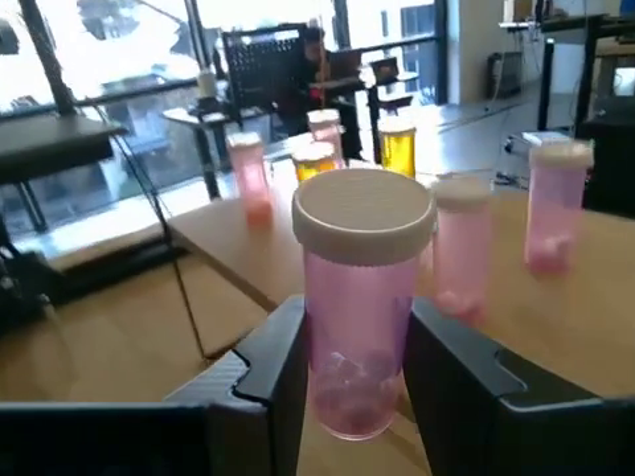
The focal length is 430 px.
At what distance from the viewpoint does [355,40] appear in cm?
424.6

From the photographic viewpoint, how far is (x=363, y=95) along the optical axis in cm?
328.1

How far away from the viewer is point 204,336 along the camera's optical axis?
0.45 meters

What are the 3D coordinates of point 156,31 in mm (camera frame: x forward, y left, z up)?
(3250, 1228, 1579)

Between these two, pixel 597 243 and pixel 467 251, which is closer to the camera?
pixel 467 251

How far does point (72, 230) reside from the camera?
317.1cm

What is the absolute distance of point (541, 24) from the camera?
9.018 feet

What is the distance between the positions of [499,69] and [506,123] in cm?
111.8

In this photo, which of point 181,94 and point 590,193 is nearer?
point 590,193

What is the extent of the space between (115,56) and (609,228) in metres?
3.65

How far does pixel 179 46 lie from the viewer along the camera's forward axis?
132.26 inches

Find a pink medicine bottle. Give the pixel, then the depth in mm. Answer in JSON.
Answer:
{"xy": [359, 311], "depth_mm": 84}

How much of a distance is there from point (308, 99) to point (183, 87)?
1.58 meters

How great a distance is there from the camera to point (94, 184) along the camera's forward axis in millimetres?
3356

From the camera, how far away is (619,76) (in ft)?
9.01

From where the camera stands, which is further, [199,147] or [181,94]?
[181,94]

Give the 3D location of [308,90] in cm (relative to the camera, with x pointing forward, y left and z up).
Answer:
(238.2, 4.9, 81.9)

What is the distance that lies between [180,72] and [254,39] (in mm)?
1572
